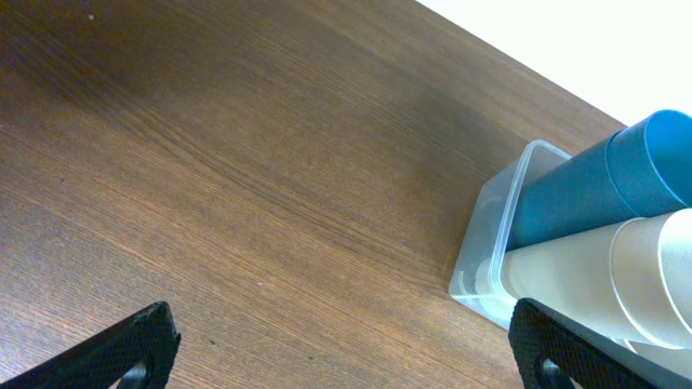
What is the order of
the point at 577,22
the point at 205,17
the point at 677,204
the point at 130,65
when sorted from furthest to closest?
the point at 577,22
the point at 205,17
the point at 130,65
the point at 677,204

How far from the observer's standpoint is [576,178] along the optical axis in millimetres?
309

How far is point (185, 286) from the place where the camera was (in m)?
0.324

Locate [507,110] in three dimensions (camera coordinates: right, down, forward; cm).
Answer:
(24.1, -12.6, 52.3)

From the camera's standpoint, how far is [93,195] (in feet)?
1.085

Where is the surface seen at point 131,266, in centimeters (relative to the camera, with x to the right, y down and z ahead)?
(-19.6, 6.5, 31.8)

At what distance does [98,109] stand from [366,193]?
0.976 ft

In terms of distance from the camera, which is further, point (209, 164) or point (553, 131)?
point (553, 131)

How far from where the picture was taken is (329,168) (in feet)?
1.340

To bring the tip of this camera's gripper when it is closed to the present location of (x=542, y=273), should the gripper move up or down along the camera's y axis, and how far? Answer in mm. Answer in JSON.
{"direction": "down", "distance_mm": 35}

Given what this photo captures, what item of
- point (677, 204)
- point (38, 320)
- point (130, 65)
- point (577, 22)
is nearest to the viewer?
point (677, 204)

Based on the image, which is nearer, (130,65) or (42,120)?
(42,120)

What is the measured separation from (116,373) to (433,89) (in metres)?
0.497

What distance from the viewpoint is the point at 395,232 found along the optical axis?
400 mm

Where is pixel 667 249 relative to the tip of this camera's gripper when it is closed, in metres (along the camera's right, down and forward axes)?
(0.199, 0.000, 0.119)

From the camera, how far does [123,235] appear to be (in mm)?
325

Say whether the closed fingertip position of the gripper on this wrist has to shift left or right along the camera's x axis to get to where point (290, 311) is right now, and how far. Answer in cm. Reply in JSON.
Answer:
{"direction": "left", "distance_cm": 5.3}

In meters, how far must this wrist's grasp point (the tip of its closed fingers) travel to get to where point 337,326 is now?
0.270

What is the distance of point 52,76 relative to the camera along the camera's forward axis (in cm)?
36.2

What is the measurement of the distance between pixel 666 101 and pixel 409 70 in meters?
0.406

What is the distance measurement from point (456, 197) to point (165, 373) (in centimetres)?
39.9

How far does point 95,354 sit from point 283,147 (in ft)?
1.141

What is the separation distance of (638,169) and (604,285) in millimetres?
91

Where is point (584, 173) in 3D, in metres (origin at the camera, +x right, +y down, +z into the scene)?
(0.207, -0.018, 0.302)

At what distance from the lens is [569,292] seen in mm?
271

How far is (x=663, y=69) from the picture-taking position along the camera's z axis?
1.647ft

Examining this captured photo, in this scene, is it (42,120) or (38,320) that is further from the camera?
(42,120)
